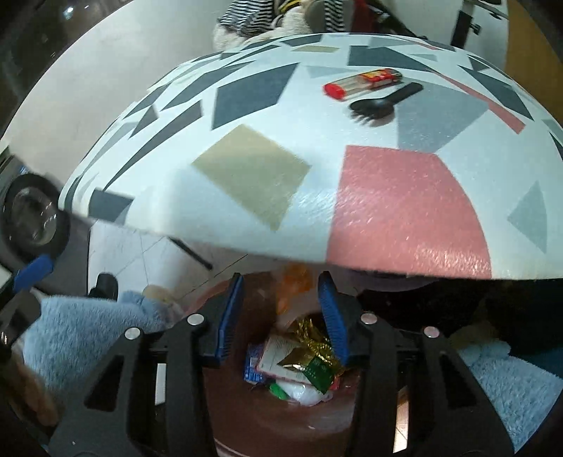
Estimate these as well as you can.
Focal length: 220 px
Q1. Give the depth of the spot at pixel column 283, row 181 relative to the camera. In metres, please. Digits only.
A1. 0.112

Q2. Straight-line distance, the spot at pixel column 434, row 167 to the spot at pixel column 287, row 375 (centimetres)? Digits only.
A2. 37.6

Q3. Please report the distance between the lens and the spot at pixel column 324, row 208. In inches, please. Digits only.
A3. 3.9

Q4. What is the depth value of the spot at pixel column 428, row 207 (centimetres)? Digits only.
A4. 8.4

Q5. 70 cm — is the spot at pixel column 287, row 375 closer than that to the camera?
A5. yes

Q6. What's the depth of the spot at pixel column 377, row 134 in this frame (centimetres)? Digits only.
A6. 11.5

